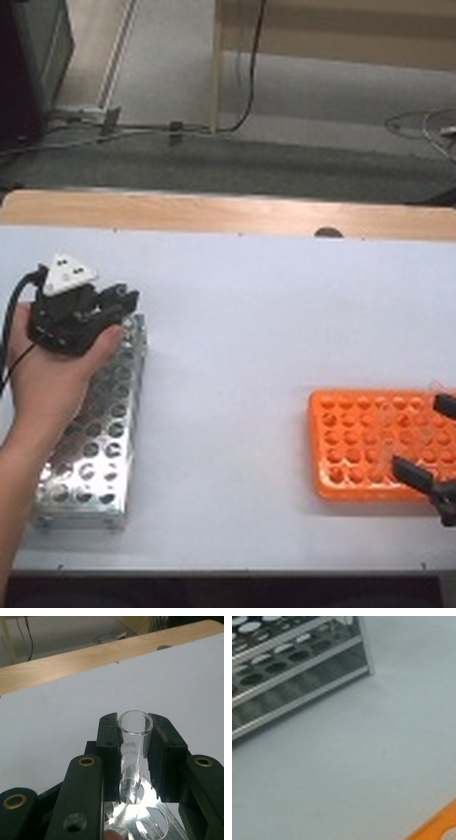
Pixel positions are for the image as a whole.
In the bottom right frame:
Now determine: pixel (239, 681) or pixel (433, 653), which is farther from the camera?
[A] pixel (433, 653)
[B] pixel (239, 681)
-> A
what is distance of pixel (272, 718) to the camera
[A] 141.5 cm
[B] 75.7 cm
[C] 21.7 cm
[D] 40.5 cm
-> D
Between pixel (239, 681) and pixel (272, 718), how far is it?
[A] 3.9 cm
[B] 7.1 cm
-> A
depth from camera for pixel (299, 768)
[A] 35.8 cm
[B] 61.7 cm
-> A
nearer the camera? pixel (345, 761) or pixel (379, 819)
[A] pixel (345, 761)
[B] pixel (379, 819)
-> B
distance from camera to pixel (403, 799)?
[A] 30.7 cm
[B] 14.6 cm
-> A
